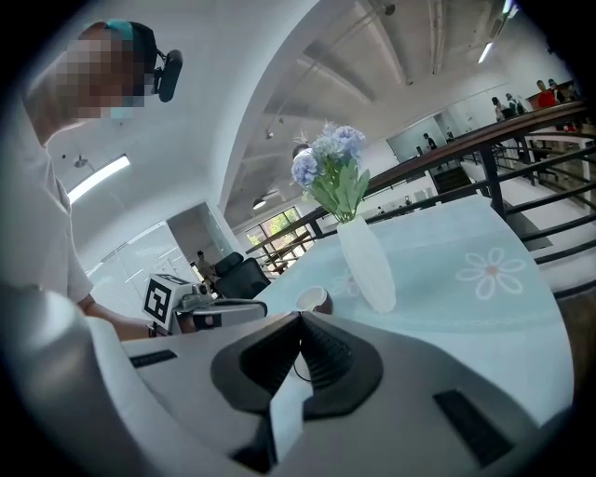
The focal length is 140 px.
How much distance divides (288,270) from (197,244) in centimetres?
352.6

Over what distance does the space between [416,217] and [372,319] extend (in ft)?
1.727

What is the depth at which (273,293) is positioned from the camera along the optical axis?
68.6 cm

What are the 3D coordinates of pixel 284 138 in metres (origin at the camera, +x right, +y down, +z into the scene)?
(-0.455, -2.875, 3.517)

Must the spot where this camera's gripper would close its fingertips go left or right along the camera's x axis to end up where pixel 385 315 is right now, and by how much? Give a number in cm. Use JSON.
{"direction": "right", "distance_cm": 18.7}

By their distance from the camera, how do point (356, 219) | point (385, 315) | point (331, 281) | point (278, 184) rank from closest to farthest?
point (356, 219), point (385, 315), point (331, 281), point (278, 184)

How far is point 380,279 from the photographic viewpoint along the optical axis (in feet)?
0.737

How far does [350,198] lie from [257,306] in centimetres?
21.7

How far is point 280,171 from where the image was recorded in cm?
497.9

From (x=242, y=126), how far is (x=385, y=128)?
212.20 inches

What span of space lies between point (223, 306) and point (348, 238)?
0.229 meters

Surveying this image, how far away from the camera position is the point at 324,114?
3.317 meters

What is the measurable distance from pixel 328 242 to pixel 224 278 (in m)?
1.152

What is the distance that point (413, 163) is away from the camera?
0.576 meters

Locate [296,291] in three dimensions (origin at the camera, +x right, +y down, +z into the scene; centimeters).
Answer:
(-1.6, 22.2, 57.5)

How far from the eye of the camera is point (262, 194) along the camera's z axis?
5.051 meters

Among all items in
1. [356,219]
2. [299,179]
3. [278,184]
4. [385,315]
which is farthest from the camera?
[278,184]

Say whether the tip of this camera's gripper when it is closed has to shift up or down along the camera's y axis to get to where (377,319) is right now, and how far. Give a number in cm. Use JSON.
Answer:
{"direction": "down", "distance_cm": 11.9}

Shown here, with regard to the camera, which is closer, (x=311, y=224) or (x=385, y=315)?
(x=385, y=315)

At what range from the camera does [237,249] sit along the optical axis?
9.244ft

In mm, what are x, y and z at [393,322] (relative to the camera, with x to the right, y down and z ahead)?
(184, 167, 225)

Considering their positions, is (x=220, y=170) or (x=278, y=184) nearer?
(x=220, y=170)

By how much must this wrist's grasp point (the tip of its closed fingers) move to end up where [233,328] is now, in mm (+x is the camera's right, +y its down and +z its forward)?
(-33, 0, -35)

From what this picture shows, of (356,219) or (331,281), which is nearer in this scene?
(356,219)

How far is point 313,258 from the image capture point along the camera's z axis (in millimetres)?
835

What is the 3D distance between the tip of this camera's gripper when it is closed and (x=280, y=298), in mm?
527

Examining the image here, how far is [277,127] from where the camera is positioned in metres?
2.948
